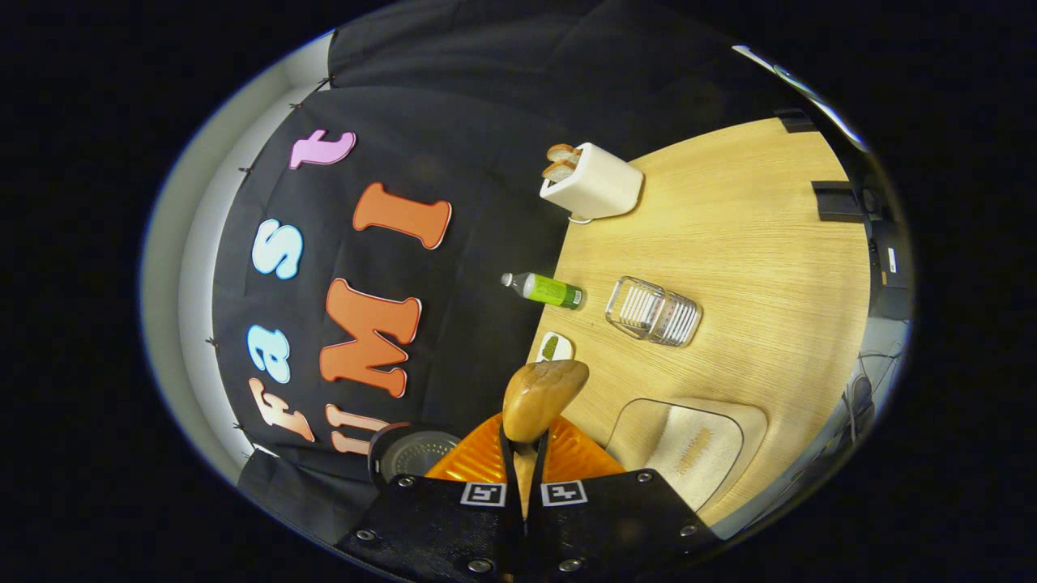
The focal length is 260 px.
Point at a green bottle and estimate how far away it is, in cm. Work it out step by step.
Position in the image: (538, 288)
Edge pixels: (502, 277), (582, 300)
Apparent span = sqrt((582 - 502)^2 + (300 - 277)^2) = 83 px
Physical span: about 19.9 cm
Depth = focal length * physical span / apparent span = 260 * 19.9 / 83 = 62.3 cm
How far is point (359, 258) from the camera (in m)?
0.66
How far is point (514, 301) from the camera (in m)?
0.83
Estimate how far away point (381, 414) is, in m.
0.72
